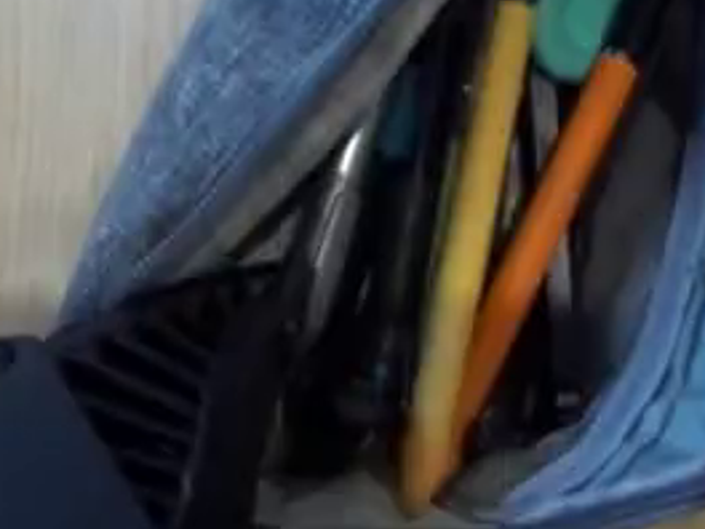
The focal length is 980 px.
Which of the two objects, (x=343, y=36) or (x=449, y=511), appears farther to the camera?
(x=449, y=511)

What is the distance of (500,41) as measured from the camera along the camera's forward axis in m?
0.206

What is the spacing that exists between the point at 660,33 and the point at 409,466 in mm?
116

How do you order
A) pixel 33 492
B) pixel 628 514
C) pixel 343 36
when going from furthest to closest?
pixel 628 514, pixel 343 36, pixel 33 492

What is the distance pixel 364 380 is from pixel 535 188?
0.059m

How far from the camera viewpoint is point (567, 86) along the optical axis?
0.222 m

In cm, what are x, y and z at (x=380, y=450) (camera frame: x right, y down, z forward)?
(0.7, 4.4, 23.3)

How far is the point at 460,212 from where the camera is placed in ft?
0.689

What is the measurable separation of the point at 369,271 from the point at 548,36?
67 mm

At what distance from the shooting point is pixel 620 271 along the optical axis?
227 millimetres

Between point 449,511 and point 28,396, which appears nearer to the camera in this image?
point 28,396

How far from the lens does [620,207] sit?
0.744 feet

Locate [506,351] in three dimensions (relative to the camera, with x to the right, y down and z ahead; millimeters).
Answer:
(36, 20, 227)

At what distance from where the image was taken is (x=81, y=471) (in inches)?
5.09

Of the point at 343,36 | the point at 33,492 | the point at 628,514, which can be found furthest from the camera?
the point at 628,514

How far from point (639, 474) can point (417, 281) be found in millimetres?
67

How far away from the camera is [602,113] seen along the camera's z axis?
213 millimetres

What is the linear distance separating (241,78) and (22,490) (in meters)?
0.095

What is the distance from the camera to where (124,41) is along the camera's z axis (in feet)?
0.809

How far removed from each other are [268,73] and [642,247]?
0.096m

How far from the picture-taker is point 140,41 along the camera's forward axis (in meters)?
0.247

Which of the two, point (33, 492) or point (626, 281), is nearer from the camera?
point (33, 492)

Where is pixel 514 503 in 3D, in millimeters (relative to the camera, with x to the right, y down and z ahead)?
(36, 54, 219)
